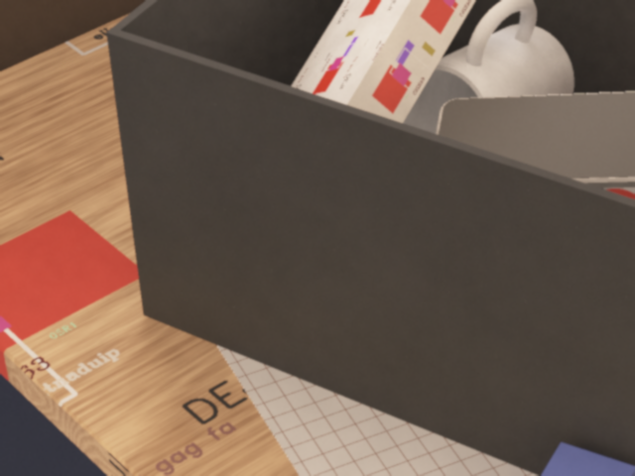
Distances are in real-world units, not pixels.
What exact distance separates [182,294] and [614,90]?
1.035 feet

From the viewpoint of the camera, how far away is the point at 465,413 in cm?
117.3

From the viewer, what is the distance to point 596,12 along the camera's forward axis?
1.28 metres

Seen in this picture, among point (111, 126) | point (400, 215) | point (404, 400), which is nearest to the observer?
point (400, 215)

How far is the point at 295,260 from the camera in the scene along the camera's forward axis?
1180mm

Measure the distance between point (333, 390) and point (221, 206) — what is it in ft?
0.45

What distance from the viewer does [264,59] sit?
131.5 centimetres

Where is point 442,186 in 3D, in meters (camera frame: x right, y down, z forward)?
(0.068, -0.028, 1.077)

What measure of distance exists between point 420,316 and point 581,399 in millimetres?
106

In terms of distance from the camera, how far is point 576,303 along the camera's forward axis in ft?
3.51

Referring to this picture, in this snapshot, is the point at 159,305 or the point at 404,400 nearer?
the point at 404,400

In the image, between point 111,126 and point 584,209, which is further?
point 111,126

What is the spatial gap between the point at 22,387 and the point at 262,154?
25.4 cm

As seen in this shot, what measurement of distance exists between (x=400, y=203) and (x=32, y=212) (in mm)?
377

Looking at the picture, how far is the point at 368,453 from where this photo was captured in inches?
46.79

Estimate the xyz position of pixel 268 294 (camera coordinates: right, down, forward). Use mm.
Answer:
(-30, 34, 1212)

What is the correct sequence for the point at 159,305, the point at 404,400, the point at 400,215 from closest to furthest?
the point at 400,215 < the point at 404,400 < the point at 159,305

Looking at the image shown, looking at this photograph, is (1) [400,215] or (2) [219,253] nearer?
(1) [400,215]

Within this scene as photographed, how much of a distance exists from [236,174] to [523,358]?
7.89 inches

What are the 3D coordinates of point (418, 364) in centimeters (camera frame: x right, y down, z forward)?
(6.0, 7.5, 117.2)

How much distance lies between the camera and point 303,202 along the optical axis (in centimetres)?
114.7

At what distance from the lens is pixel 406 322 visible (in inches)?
45.53

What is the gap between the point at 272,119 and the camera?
1121 mm
